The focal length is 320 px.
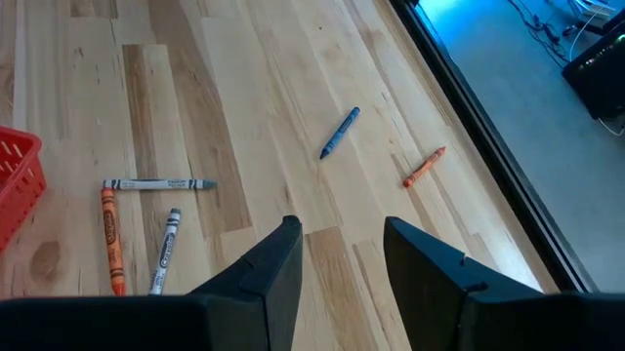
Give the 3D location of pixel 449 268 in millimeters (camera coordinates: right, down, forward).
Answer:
(29, 20, 69)

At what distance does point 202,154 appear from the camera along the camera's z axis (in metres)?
0.31

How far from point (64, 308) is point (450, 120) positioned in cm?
46.9

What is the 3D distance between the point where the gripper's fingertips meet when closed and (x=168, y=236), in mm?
203

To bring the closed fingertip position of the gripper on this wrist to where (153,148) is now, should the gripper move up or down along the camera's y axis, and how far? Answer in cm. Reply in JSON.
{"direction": "up", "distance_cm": 4.4}

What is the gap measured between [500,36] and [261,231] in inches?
112.85

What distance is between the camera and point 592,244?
5.598 feet

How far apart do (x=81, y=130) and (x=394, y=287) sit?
0.31m

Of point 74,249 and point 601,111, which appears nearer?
point 74,249

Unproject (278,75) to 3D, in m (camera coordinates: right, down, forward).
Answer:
(-0.049, -0.122, 0.385)

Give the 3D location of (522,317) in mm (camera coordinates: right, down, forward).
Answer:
(29, 20, 45)

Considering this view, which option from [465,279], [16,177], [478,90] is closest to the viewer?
[465,279]

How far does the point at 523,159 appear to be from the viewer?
1.86m

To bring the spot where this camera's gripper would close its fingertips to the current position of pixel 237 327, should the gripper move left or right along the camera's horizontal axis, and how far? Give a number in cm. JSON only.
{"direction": "left", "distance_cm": 2.1}

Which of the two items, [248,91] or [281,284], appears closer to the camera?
[281,284]

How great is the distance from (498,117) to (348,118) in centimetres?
196.1

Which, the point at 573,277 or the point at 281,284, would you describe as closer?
the point at 281,284

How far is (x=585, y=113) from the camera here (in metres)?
2.31

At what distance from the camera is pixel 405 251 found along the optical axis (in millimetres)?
85

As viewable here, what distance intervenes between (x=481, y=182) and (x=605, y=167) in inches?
93.82

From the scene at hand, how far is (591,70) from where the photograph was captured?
230.1 cm

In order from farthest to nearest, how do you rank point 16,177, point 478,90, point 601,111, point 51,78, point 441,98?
1. point 601,111
2. point 478,90
3. point 441,98
4. point 51,78
5. point 16,177

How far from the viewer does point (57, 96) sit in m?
0.29

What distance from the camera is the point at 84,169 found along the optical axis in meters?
0.27

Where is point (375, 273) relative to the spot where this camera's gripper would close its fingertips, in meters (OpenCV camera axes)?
(0.044, 0.076, 0.196)

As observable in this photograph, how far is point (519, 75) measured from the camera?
2.28 m

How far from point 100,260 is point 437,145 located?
1.243ft
